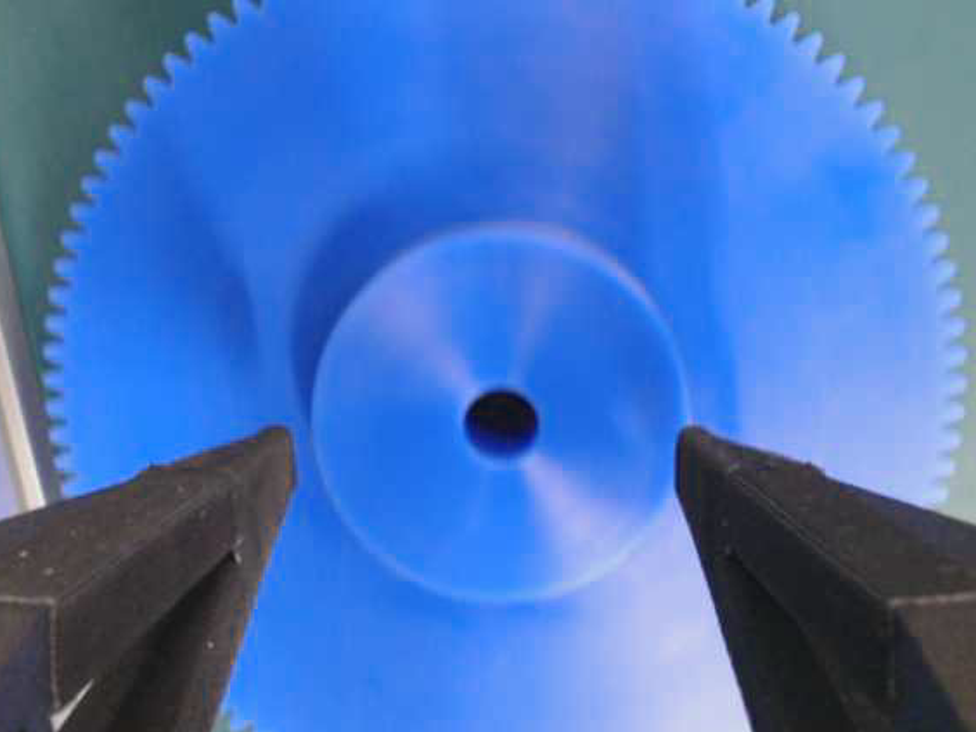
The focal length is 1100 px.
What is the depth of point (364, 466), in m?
0.170
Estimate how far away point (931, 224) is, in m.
0.186
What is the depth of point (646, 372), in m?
0.169
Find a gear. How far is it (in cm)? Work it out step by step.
Pixel: (483, 243)
Opposite edges: (56, 391), (959, 391)
Apparent size = 959 - 56 = 903 px
Actual size ≈ 14.4 cm
Distance from the camera = focal length · actual size / apparent size = 1100 · 14.4 / 903 = 17.5 cm
